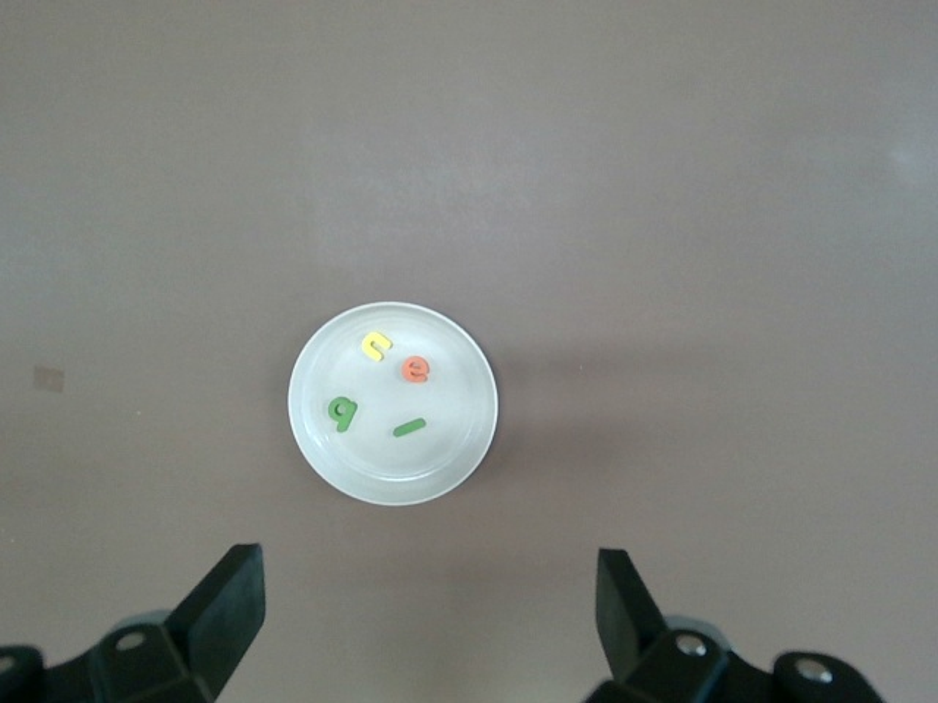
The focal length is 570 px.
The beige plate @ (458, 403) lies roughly 39.1 centimeters from the fingertips.
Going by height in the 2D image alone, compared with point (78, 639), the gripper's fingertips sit higher.
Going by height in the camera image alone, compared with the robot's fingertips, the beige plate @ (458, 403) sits higher.
